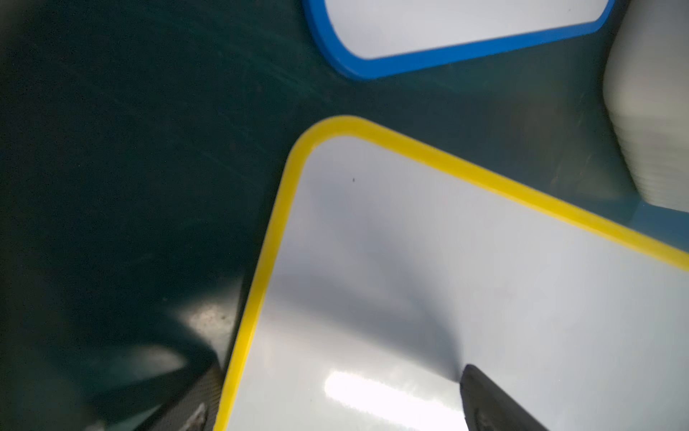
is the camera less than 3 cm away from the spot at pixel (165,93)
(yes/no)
no
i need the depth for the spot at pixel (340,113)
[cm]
8.8 cm
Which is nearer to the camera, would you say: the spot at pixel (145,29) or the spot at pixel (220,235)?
the spot at pixel (145,29)
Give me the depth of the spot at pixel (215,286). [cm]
8.6 cm
